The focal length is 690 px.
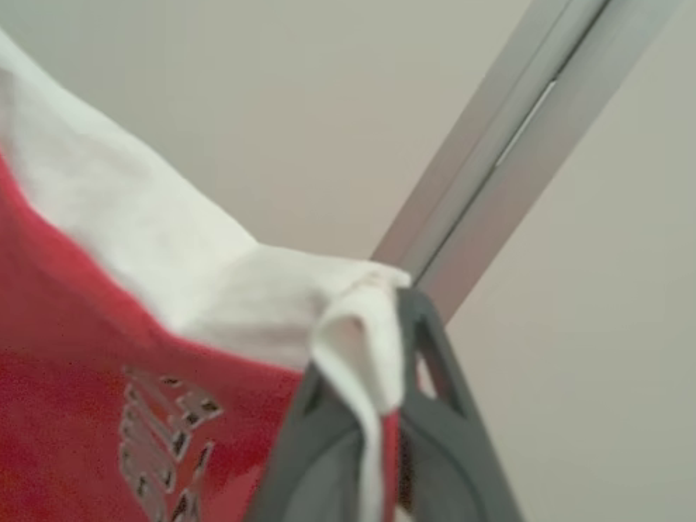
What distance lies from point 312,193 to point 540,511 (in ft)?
0.798

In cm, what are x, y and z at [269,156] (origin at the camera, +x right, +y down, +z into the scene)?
(-5.0, -6.7, 44.2)

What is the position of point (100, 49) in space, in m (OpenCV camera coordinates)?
(-0.164, -0.141, 0.468)

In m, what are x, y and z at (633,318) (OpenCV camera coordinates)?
(0.166, 0.033, 0.387)

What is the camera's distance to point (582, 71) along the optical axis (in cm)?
40.3

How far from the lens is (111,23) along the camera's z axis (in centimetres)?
46.4

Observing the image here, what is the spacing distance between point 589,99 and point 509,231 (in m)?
0.091

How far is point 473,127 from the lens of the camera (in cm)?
40.8

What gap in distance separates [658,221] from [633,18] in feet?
0.396

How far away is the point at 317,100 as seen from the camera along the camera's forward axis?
430 mm

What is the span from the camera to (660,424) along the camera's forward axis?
0.387 meters

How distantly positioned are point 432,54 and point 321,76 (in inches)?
2.76

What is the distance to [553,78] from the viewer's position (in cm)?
40.4

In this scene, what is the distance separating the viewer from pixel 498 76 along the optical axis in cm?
40.3

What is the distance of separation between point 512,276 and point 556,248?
0.030 m

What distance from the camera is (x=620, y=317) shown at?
389mm

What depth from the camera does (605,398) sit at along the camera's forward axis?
39.5 centimetres
